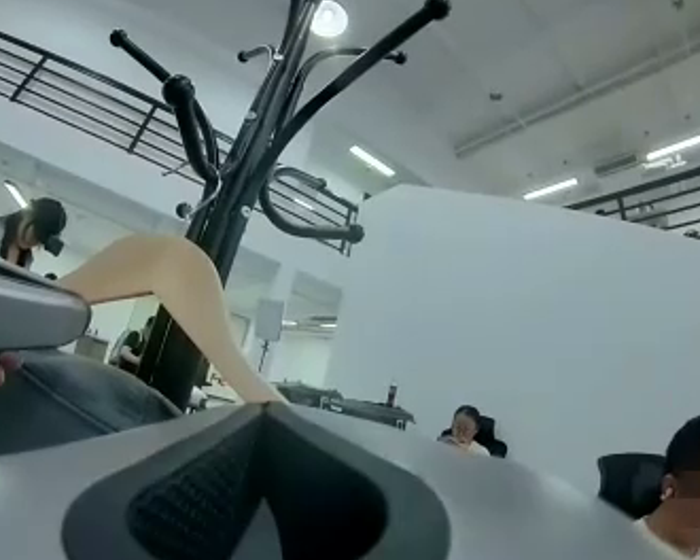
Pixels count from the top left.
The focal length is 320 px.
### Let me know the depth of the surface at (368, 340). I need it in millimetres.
3361 millimetres

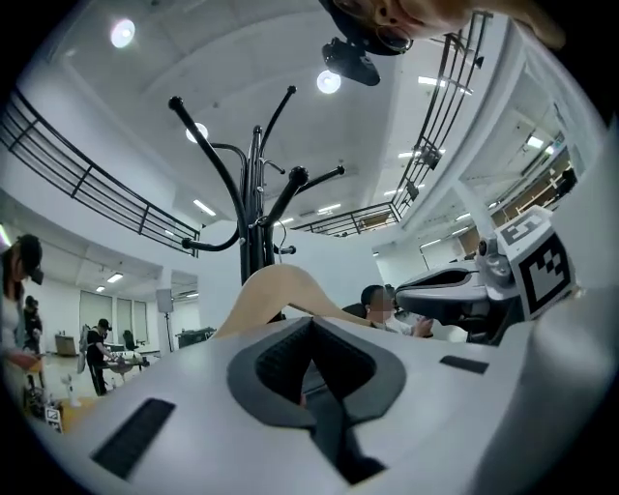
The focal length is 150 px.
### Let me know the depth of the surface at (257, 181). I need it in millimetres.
257 millimetres

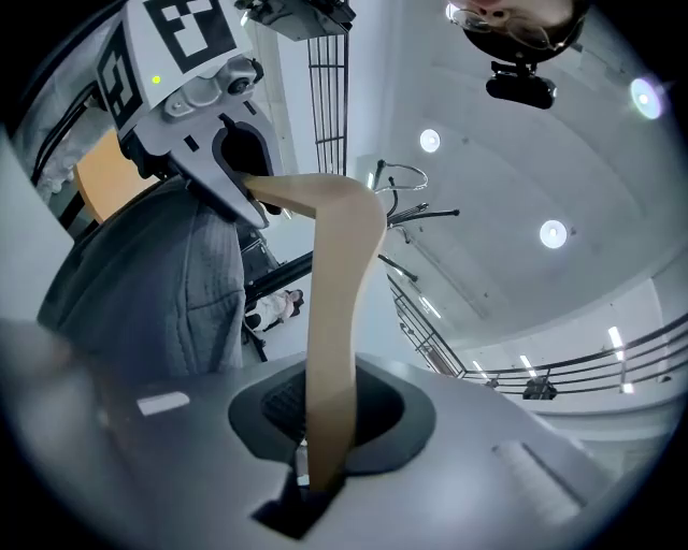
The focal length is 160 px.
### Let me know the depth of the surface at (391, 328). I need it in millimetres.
2924 millimetres

